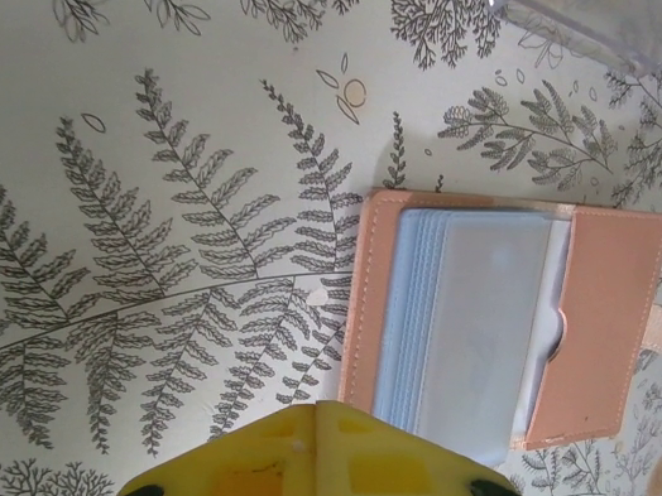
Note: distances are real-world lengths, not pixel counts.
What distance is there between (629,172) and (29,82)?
0.240 meters

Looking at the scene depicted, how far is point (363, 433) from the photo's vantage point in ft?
0.255

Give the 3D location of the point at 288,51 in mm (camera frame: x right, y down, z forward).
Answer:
(-11, -49, 121)

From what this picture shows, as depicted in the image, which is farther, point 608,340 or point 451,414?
point 608,340

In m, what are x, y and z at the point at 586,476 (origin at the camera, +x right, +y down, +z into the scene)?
(0.142, 0.128, 0.279)

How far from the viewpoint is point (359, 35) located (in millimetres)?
132

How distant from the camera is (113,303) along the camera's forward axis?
110 mm

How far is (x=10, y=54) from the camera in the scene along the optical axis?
89mm

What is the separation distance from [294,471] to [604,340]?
0.192m

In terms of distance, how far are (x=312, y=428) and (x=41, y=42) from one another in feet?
0.287

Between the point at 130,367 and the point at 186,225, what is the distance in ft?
0.121

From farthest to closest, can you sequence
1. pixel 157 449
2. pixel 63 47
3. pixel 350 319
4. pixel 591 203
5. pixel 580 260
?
pixel 591 203
pixel 580 260
pixel 350 319
pixel 157 449
pixel 63 47

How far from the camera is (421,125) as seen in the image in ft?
0.498

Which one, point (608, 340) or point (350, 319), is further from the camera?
point (608, 340)

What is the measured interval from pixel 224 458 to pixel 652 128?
248 millimetres

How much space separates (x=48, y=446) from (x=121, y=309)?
0.115 feet

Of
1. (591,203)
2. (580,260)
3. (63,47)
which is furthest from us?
(591,203)

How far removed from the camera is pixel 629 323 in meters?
0.219

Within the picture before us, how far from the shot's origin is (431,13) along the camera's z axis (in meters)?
0.145

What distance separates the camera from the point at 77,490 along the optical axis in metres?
0.114

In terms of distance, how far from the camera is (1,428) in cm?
10.2

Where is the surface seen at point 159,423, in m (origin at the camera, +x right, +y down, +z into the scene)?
(-0.044, 0.045, 0.123)

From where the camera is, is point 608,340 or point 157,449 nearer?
point 157,449
